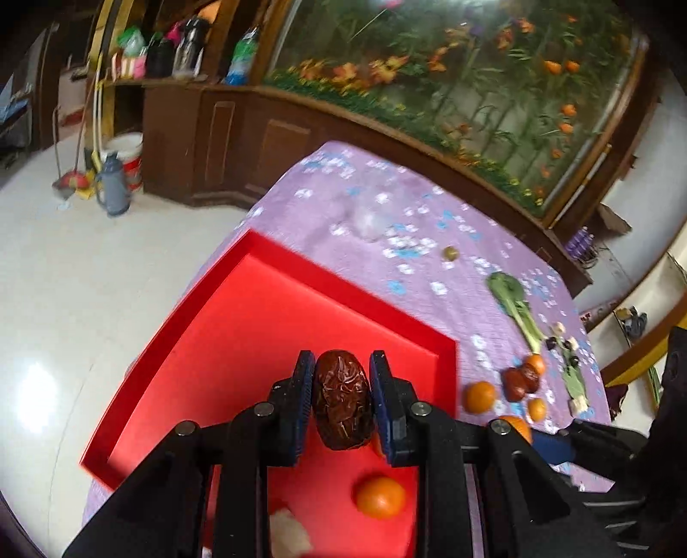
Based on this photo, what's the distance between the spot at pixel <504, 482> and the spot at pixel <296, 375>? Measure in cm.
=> 8.3 cm or so.
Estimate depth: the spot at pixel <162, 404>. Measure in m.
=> Roughly 0.136 m from the viewpoint.
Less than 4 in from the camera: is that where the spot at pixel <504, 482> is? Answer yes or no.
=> Yes
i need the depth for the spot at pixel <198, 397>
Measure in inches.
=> Looks like 6.0 in.
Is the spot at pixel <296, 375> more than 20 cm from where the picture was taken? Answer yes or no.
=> No
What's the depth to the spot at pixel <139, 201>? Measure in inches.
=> It's roughly 46.8 in from the lens.
